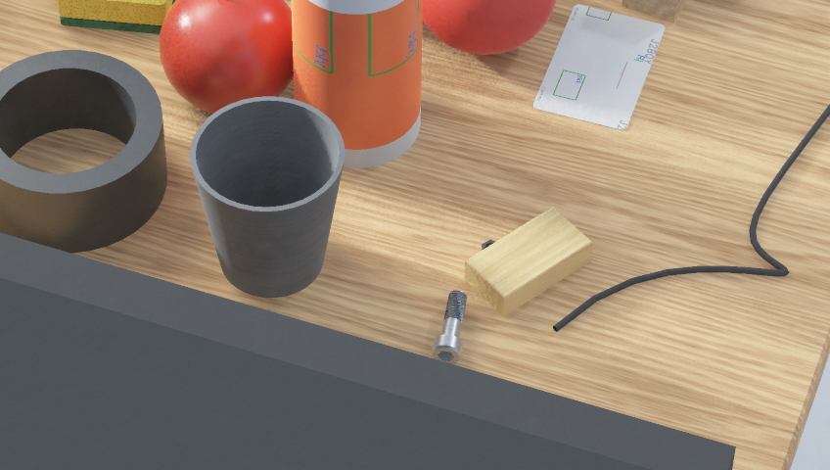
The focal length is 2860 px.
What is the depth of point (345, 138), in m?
1.54
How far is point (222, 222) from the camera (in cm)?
144.7
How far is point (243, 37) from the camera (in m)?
1.53
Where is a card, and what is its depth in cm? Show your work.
Pixel: (599, 67)
Opposite edges: (556, 50), (643, 84)
Span in pixels = √((643 − 556)² + (84 − 50)²) = 93 px
Physical span ≈ 5.4 cm
Distance from the camera = focal length × physical span / span in pixels = 2860 × 5.4 / 93 = 166.1 cm
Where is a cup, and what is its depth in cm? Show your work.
Pixel: (268, 172)
Opposite edges: (250, 98), (306, 286)
Span in pixels = √((306 − 250)² + (286 − 98)²) = 196 px
Physical span ≈ 10.3 cm
Distance from the camera = focal length × physical span / span in pixels = 2860 × 10.3 / 196 = 150.3 cm
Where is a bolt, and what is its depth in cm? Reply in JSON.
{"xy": [451, 330], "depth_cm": 146.6}
